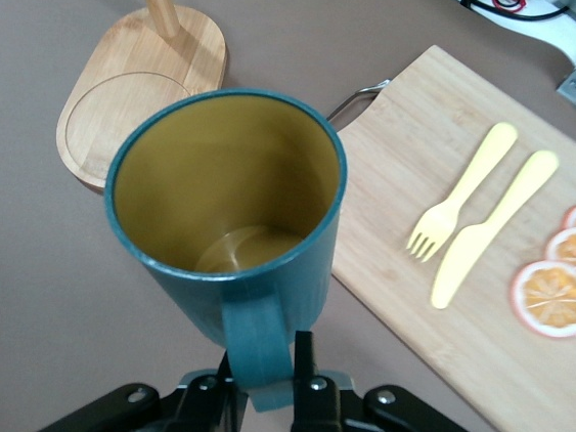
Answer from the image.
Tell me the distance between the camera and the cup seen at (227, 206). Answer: Its depth is about 20.2 centimeters.
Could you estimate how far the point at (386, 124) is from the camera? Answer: Its depth is about 35.5 centimeters.
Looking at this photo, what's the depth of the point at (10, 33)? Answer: It's roughly 42.3 centimeters from the lens.
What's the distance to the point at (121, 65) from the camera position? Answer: Close to 39.1 centimeters.
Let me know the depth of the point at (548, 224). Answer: About 31.6 centimeters from the camera.
